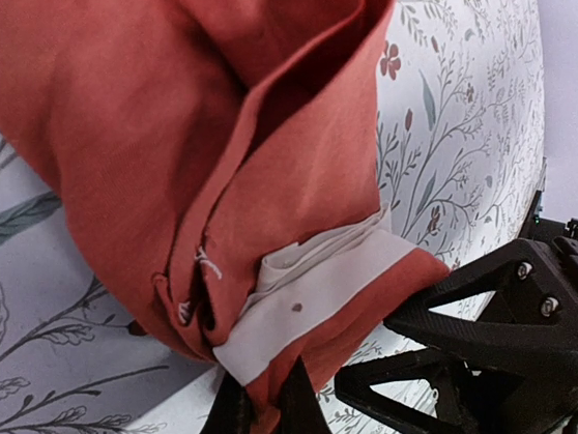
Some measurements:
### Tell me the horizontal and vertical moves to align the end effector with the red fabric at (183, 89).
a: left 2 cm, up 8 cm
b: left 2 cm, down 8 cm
a

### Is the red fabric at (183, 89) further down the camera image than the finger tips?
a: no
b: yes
a

